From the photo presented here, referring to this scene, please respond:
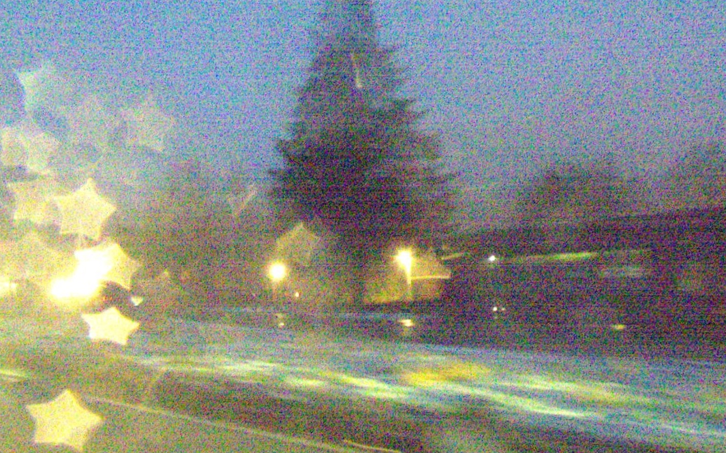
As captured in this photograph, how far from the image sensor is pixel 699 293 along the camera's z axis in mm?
25558

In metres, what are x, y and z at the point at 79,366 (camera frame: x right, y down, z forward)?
(-4.61, 2.22, 10.88)

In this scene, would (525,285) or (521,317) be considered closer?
(521,317)

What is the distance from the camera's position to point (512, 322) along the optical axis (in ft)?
96.3

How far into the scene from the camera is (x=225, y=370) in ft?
36.7

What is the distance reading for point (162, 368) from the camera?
1061 cm

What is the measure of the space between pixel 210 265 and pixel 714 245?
1886 inches

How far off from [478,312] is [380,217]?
11330mm

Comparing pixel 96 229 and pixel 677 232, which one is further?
pixel 96 229

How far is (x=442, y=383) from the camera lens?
10.4 meters

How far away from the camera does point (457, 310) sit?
3642 cm

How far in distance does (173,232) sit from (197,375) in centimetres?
4781

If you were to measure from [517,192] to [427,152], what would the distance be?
1342 inches

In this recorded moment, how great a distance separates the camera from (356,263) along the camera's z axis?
43931mm

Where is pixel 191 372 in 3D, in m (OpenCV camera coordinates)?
(-2.76, 2.29, 10.82)

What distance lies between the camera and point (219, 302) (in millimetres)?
52021

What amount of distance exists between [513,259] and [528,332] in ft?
32.6

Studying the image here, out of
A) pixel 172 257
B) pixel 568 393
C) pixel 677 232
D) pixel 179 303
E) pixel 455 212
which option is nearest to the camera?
pixel 568 393

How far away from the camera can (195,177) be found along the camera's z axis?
2204 inches

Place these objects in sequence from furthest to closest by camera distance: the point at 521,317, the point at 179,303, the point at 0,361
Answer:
the point at 179,303 → the point at 521,317 → the point at 0,361

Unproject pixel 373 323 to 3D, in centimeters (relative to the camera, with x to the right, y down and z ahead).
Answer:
(47, 438, 3125)

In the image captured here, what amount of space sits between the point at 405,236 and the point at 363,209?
3.30 m

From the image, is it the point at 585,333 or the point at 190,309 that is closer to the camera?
the point at 585,333
